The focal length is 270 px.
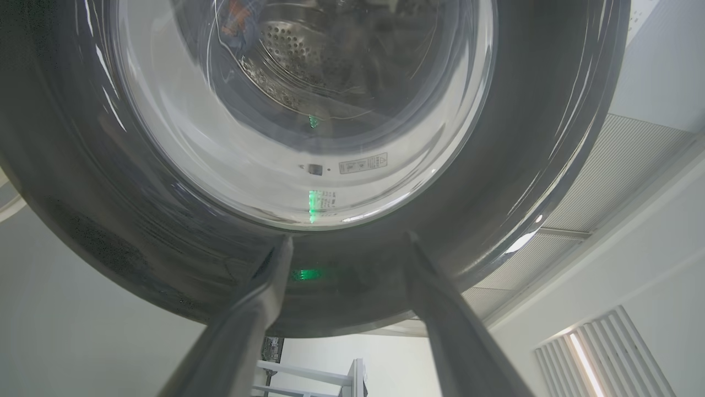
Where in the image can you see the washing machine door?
(308,138)

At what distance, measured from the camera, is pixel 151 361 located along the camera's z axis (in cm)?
65.8

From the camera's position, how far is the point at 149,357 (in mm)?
654
